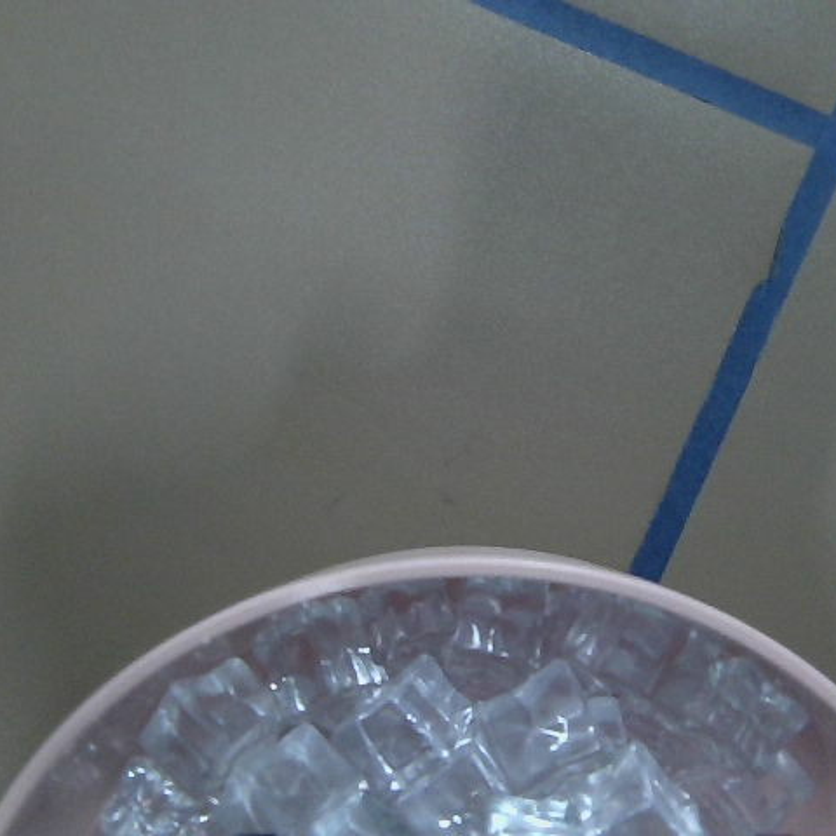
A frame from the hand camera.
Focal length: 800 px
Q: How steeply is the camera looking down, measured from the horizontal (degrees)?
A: 85
